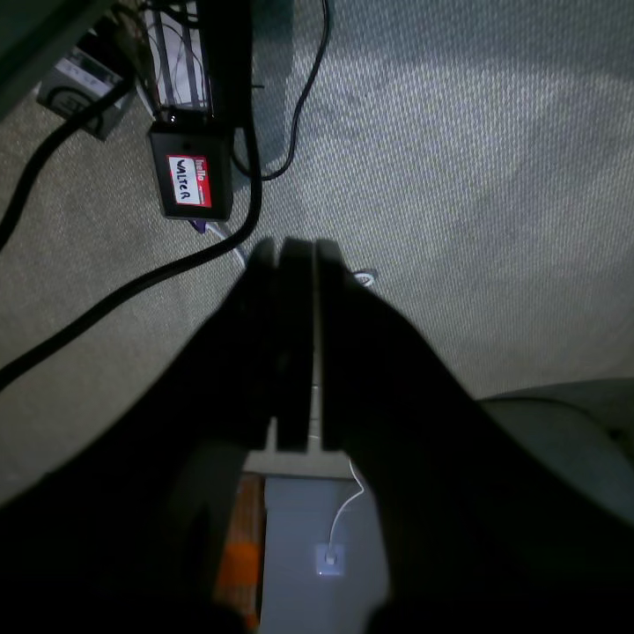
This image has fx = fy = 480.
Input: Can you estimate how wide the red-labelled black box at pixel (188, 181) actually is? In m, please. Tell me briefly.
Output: 0.095 m
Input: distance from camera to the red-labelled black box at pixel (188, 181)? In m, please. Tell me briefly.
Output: Its depth is about 0.629 m.
